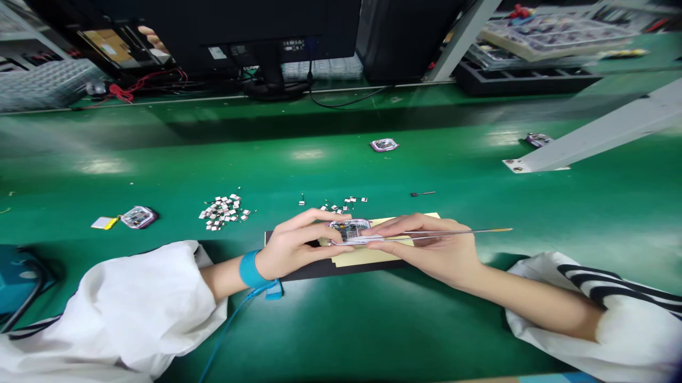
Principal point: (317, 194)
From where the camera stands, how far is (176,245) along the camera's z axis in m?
0.18

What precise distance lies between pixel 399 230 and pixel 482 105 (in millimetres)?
604

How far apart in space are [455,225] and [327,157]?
0.26 metres

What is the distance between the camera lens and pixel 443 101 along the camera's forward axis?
0.48m

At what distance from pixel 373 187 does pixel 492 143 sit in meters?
0.33

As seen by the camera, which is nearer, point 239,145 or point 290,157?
point 290,157

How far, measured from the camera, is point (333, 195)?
27.8 centimetres

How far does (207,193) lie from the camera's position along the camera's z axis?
0.29 m

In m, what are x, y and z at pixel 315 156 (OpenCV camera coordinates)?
(-0.004, -0.106, 0.347)

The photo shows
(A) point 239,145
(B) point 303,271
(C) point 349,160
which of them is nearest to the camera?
(B) point 303,271

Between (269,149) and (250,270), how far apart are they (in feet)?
1.02

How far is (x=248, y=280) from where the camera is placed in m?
0.18

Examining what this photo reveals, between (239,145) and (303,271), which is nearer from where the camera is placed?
(303,271)

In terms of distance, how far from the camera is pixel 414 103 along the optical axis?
1.691 feet

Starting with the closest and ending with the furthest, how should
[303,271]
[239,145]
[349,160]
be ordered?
[303,271], [349,160], [239,145]

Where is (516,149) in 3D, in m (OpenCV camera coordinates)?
(0.407, -0.122, 0.335)

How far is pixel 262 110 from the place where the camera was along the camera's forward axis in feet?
1.68

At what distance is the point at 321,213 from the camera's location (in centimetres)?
17.7

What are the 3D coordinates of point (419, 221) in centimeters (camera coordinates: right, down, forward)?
(8.9, 3.0, 14.4)

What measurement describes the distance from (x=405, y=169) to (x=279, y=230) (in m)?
0.27

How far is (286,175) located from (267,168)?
0.150 feet

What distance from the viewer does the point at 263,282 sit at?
0.19 metres
